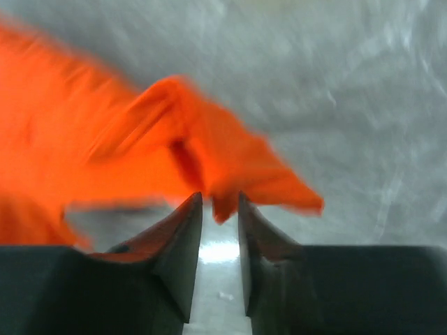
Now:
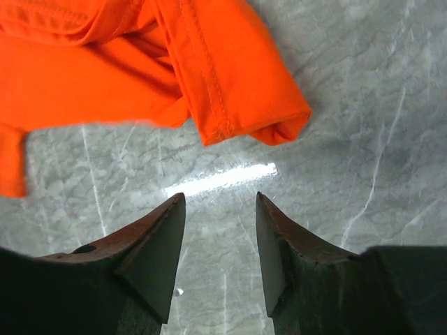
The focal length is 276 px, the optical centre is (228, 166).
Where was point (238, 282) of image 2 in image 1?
hidden
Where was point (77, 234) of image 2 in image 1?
hidden
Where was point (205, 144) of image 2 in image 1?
moved
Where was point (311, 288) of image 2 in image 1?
on the gripper
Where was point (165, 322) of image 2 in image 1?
on the gripper
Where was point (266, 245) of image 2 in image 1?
on the gripper
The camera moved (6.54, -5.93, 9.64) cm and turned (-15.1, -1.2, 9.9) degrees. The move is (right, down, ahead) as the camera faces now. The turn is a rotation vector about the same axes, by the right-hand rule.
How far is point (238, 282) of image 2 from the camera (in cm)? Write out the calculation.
In image 1: hidden, so can't triangulate
Estimated depth ≈ 23.7 cm
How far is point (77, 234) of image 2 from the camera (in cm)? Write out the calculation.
In image 1: hidden, so can't triangulate
Estimated depth ≈ 28.4 cm
